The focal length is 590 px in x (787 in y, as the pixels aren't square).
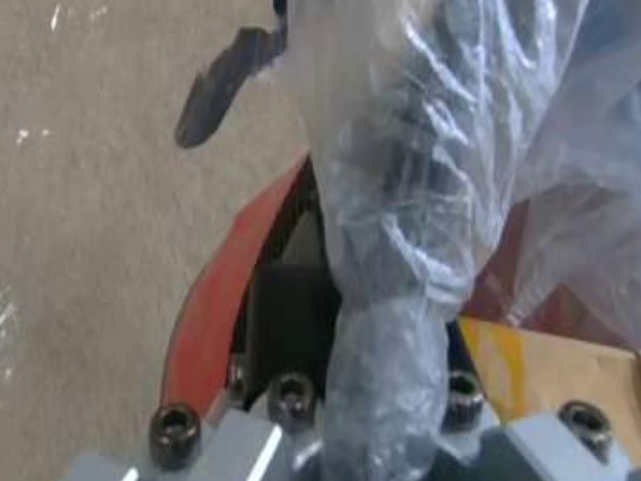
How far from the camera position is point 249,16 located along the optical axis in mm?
616

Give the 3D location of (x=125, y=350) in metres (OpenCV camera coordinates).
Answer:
(-0.160, 0.068, 0.469)

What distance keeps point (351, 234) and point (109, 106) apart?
0.456m

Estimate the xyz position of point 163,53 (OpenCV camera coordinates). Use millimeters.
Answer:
(-147, -131, 541)

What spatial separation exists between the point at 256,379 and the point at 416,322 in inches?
1.27

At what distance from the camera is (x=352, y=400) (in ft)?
0.298

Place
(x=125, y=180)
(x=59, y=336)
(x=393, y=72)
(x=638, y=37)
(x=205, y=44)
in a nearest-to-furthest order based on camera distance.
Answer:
(x=393, y=72)
(x=638, y=37)
(x=59, y=336)
(x=125, y=180)
(x=205, y=44)

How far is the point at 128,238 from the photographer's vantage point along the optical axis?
48.8 centimetres

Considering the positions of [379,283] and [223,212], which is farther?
[223,212]

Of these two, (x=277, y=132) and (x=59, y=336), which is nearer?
(x=59, y=336)

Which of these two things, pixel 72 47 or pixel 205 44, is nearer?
pixel 72 47

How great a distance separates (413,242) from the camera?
0.305 ft

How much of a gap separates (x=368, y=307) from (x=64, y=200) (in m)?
0.429

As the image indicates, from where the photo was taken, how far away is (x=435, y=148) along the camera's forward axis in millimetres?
91

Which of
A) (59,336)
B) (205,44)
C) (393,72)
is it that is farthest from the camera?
(205,44)

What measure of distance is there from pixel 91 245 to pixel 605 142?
396 mm

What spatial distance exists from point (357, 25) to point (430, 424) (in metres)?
0.049

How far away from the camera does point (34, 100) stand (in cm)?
46.2

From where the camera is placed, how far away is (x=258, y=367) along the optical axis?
0.110 meters

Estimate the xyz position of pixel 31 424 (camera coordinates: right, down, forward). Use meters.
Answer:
(-0.214, 0.102, 0.417)

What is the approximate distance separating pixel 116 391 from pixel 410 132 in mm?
421

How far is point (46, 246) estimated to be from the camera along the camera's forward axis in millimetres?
446

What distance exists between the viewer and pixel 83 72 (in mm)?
491
